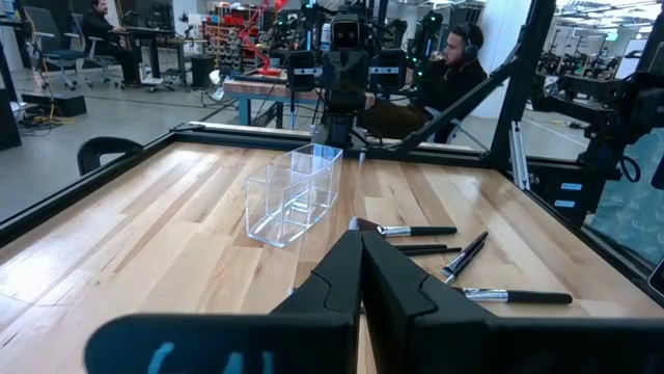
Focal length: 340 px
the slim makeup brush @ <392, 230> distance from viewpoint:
17.9 in
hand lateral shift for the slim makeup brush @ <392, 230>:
right by 2.7 in
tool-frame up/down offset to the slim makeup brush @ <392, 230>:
down by 5.9 in
